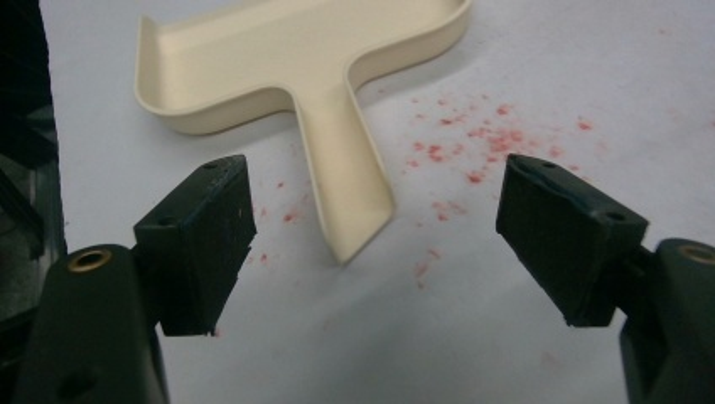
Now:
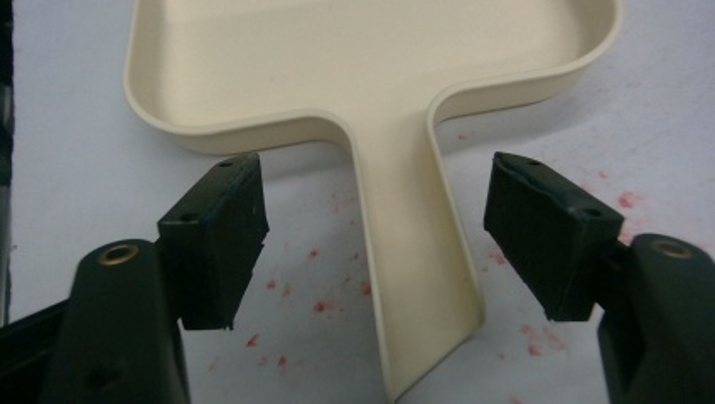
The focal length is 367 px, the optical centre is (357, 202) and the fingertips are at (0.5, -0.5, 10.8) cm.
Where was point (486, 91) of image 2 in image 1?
[387, 51]
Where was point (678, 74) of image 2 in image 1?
[536, 22]
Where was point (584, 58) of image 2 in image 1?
[458, 10]
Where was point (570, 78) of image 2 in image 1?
[453, 31]
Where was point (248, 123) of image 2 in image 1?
[222, 99]
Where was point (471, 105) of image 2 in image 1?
[383, 65]
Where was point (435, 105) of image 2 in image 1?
[350, 64]
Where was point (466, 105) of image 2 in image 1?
[379, 66]
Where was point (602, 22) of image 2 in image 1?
out of view
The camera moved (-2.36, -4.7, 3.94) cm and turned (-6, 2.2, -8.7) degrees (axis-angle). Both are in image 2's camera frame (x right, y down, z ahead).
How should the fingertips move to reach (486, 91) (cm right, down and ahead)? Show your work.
Same point in image 1: (387, 51)
Lens distortion: small
With the camera's turn undone = (387, 51) rotated by (6, -2.2, 8.7) degrees = (401, 10)
Parallax in x = 401 − 486 = -85 px
Pixels from centre = 401 − 357 = 44 px
Depth = (focal length × move right − pixels from centre × move ahead) / parallax = (367 × (-2.36) − 44 × 3.94) / (-85) = (-866.12 − 173.36) / (-85) = -1039.48 / (-85) = 12.2 cm
Right of the camera = (x − centre x) × depth / focal length = (486 − 357) × 12.2 / 367 = 4.3 cm
Down from the camera = (y − centre y) × depth / focal length = (91 − 202) × 12.2 / 367 = -3.7 cm
Offset = (right, down, depth) − fingertips = (4.3, -3.7, 12.2) − (0.5, -0.5, 10.8) = (3.8, -3.2, 1.4) cm
Would closing now pinch that exact spot? no
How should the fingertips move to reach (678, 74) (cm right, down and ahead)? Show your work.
Same point in image 1: (536, 22)
Lens distortion: small
With the camera's turn undone = (536, 22) rotated by (6, -2.2, 8.7) degrees = (557, 6)
Parallax in x = 557 − 678 = -121 px
Pixels from centre = 557 − 357 = 200 px
Depth = (focal length × move right − pixels from centre × move ahead) / parallax = (367 × (-2.36) − 200 × 3.94) / (-121) = (-866.12 − 788) / (-121) = -1654.12 / (-121) = 13.7 cm
Right of the camera = (x − centre x) × depth / focal length = (678 − 357) × 13.7 / 367 = 12.0 cm
Down from the camera = (y − centre y) × depth / focal length = (74 − 202) × 13.7 / 367 = -4.8 cm
Offset = (right, down, depth) − fingertips = (12.0, -4.8, 13.7) − (0.5, -0.5, 10.8) = (11.5, -4.3, 2.9) cm
Would closing now pinch that exact spot? no
